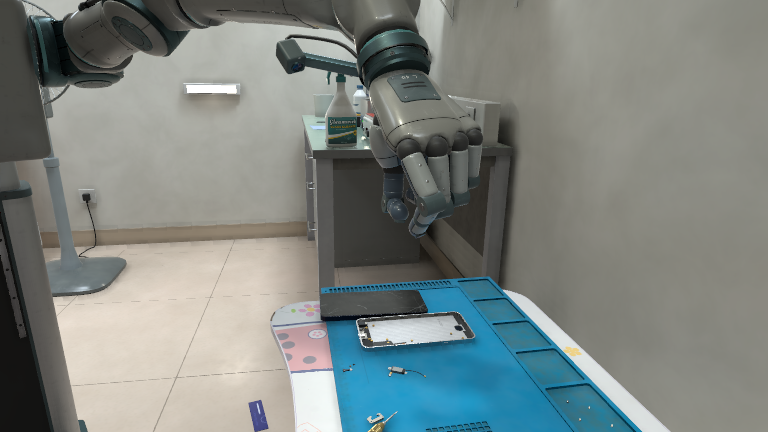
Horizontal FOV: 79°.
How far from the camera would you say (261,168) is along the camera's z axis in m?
2.81

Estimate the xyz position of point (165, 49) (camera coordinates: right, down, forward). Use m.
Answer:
(-0.277, -0.211, 0.593)

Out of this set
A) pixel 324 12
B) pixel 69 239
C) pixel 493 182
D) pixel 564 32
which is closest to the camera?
pixel 324 12

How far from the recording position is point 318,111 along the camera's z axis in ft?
8.52

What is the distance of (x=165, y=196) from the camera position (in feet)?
9.03

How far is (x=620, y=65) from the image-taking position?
3.614 feet

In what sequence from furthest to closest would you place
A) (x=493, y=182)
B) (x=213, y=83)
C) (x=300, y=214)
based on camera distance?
(x=300, y=214)
(x=213, y=83)
(x=493, y=182)

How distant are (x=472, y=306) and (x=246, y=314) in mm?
1492

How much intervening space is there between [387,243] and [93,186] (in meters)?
1.71

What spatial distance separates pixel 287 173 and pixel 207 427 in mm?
1729

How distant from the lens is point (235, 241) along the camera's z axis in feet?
9.40

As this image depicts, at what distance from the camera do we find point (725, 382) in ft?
2.83

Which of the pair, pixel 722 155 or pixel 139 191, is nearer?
pixel 722 155

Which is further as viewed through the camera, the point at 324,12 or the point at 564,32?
the point at 564,32

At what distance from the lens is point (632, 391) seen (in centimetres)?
110.5

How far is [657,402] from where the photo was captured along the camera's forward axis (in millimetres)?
1029

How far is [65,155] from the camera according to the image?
2589mm

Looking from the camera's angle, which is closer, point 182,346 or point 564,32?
point 564,32

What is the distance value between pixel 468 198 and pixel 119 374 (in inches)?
65.33

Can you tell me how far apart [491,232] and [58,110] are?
2.38 metres

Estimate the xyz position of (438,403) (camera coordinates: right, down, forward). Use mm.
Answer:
(60, 206, 514)

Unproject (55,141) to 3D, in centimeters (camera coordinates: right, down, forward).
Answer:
(-179.9, -40.8, 255.9)

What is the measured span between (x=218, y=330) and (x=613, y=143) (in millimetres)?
1564
